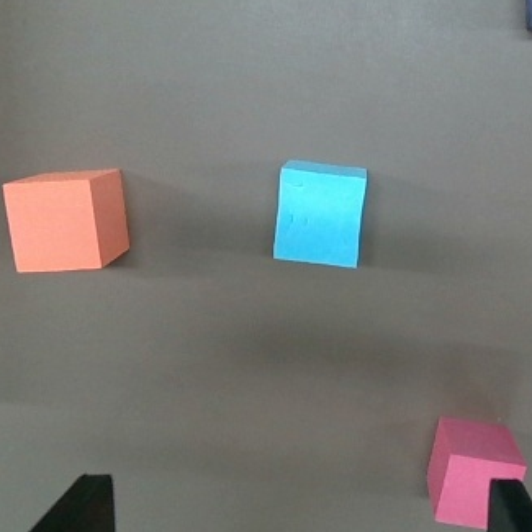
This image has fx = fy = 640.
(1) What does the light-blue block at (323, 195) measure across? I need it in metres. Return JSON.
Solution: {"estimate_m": 0.054}
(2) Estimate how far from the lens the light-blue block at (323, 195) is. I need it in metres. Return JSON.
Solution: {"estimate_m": 0.421}
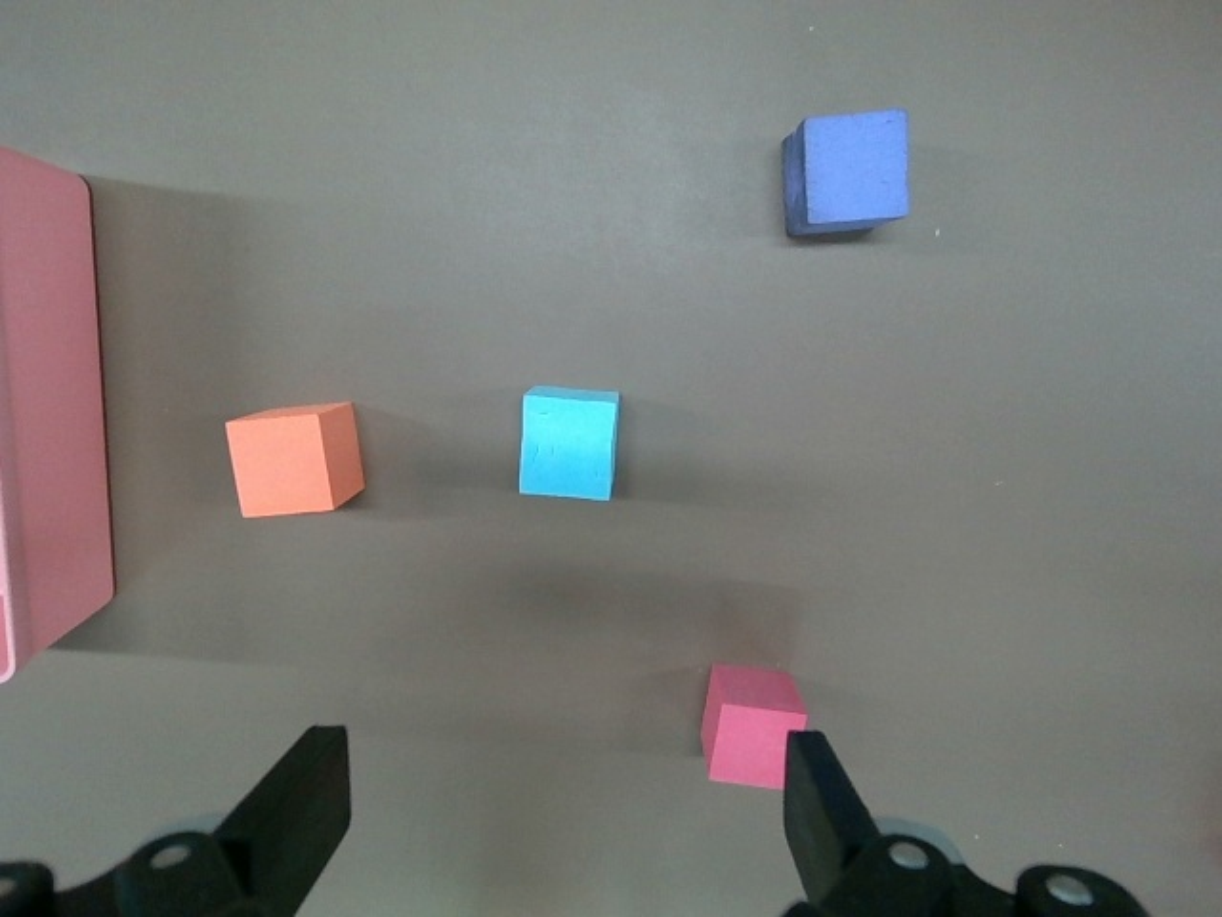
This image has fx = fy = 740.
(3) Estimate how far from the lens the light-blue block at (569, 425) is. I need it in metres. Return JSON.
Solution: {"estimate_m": 0.450}
